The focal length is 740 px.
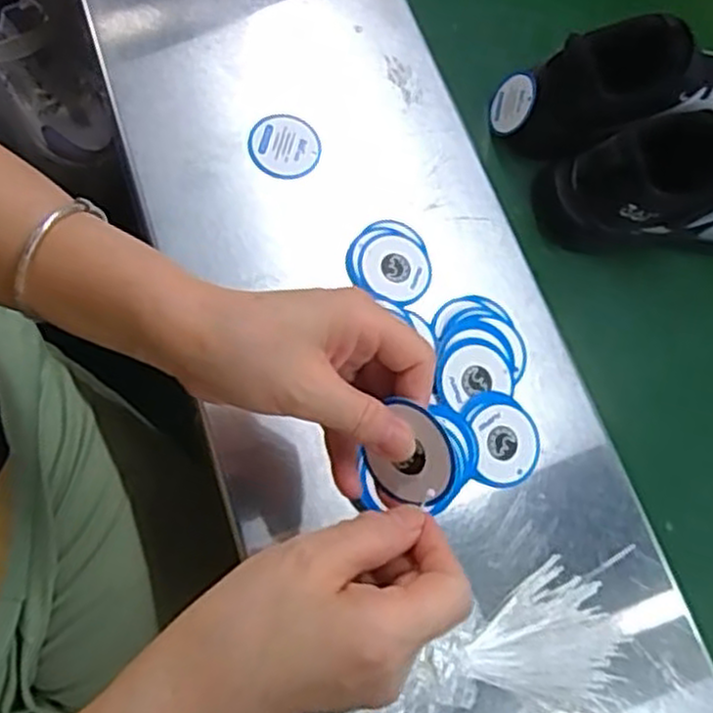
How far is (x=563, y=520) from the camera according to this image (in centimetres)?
46.2

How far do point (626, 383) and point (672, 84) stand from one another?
0.209m

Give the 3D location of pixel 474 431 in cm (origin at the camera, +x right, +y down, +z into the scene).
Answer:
(6.9, 4.1, 45.4)

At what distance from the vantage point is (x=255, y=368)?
30.9 centimetres

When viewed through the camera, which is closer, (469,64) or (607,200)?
(607,200)

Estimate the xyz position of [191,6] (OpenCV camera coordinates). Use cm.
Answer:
(-11.9, -25.1, 49.8)

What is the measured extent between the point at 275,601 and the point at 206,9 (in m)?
0.406

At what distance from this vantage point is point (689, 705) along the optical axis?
449 mm

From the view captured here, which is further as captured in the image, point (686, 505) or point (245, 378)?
point (686, 505)

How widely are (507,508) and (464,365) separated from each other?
85 millimetres

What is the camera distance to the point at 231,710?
0.923 ft

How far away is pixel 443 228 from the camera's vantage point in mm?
498

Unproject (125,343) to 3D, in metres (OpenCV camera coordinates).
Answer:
(-0.107, -0.007, 0.342)

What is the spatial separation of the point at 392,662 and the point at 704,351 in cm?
37.5

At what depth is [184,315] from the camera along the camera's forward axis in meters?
0.314

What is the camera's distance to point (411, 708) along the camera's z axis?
1.304ft

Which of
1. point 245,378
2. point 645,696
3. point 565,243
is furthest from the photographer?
point 565,243

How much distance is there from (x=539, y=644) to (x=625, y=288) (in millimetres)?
251

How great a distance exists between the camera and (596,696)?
0.434 meters

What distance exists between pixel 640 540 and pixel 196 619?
0.294m

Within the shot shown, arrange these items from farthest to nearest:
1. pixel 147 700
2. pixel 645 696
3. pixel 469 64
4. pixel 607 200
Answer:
pixel 469 64, pixel 607 200, pixel 645 696, pixel 147 700

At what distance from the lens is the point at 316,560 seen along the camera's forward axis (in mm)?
297

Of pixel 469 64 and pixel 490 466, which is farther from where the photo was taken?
pixel 469 64
